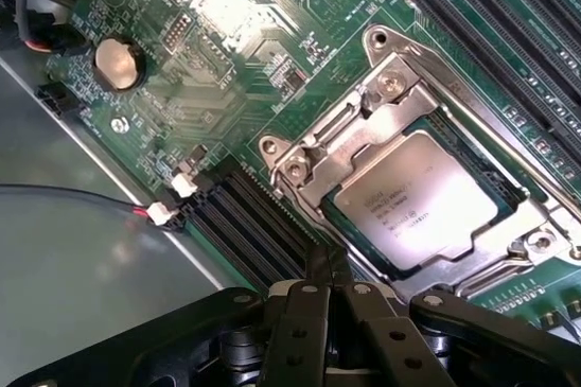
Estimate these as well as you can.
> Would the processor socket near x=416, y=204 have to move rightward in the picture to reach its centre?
No.
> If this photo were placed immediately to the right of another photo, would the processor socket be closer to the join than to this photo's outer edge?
No.
